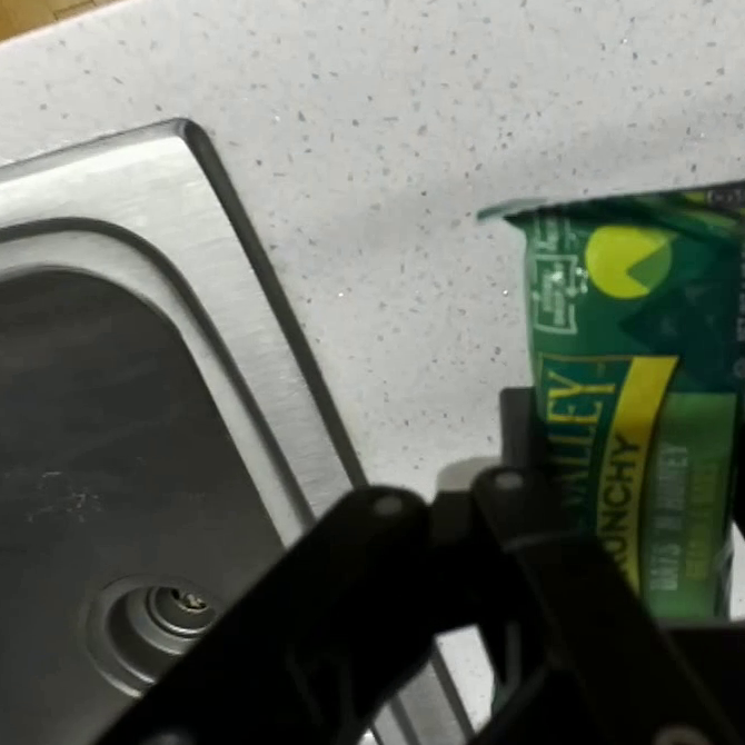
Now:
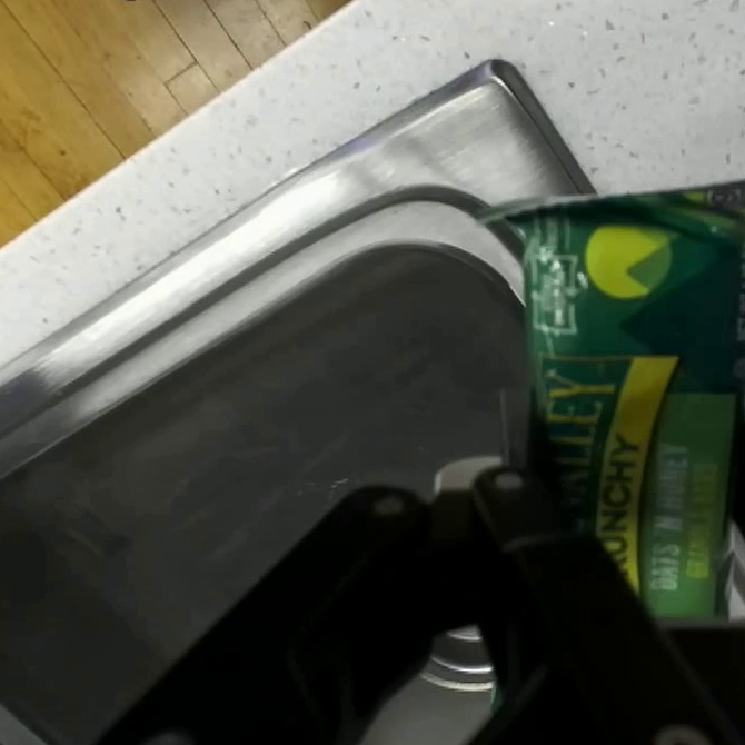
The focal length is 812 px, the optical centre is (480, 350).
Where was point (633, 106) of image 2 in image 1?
[316, 197]
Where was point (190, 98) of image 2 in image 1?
hidden
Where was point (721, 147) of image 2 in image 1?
[395, 255]
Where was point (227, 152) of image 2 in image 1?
out of view
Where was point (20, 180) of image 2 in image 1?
out of view
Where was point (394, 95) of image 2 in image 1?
[80, 126]
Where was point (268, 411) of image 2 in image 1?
out of view
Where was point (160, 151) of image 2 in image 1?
out of view
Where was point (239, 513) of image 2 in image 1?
out of view
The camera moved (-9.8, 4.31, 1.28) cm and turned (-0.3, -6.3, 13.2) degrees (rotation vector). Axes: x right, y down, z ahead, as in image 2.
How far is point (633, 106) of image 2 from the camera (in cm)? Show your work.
Same point in image 1: (316, 197)
Lens distortion: small
Corrected for the turn = (316, 197) rotated by (0.3, 6.3, -13.2) degrees = (376, 226)
Disparity in x = 376 - 633 = -257 px
Pixels from centre = 376 - 480 = -104 px
Depth = (focal length * move right - pixels from centre * move ahead) / disparity = (812 * (-9.8) - (-104) * 1.28) / (-257) = (-7957.6 - (-133.12)) / (-257) = -7824.48 / (-257) = 30.4 cm
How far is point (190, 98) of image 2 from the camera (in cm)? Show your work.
Same point in image 1: hidden, so can't triangulate
Depth ~ 115.6 cm
